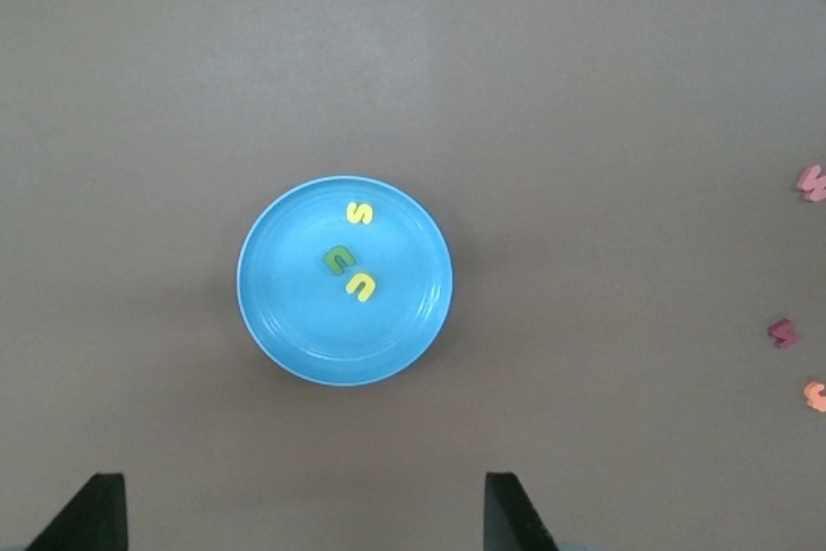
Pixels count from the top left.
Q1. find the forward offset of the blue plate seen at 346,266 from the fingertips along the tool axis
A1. ~16 inches

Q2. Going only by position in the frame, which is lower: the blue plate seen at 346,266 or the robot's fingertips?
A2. the robot's fingertips

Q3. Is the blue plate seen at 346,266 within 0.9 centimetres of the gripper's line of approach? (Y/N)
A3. N

